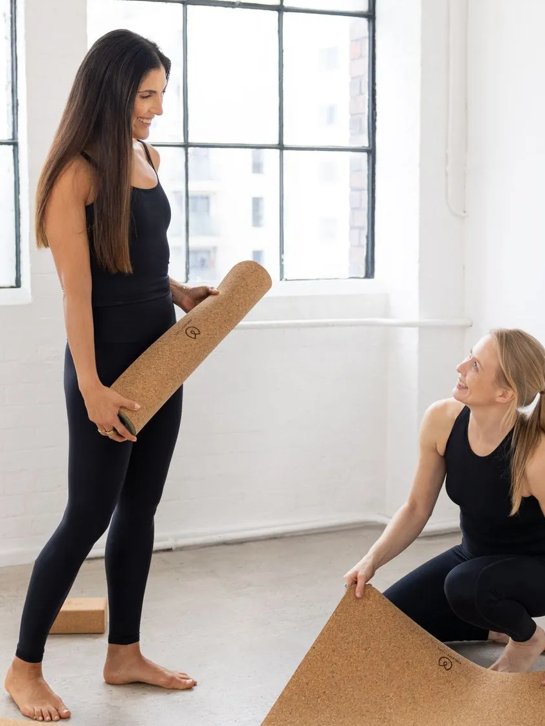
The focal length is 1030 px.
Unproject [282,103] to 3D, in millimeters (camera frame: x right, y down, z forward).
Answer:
(39, -1024, 4075)

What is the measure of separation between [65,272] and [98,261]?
8 centimetres

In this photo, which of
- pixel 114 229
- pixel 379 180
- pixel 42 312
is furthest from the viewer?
pixel 379 180

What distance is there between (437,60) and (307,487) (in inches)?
67.9

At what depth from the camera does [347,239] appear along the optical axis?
14.0 ft

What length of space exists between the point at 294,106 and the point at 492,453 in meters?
2.09

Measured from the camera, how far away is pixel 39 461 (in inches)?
143

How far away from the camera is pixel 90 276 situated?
7.58ft

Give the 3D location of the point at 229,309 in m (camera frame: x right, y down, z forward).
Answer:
(-0.11, -0.13, 2.56)

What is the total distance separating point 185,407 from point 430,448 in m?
1.44

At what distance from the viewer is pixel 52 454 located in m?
3.63

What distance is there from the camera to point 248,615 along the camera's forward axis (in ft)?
10.1

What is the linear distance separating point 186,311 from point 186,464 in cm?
135

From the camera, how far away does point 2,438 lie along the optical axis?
140 inches

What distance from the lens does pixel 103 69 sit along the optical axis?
2.27m

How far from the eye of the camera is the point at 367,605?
2.41 meters

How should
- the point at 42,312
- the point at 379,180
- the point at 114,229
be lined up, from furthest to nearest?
the point at 379,180 > the point at 42,312 > the point at 114,229

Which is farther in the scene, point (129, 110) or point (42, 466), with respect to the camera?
point (42, 466)

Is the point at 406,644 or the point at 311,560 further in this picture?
the point at 311,560

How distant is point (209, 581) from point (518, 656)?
3.95 feet

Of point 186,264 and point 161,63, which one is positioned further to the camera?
point 186,264

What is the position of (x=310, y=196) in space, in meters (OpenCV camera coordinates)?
(0.15, -0.68, 4.18)

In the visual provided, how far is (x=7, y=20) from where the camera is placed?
3595 mm
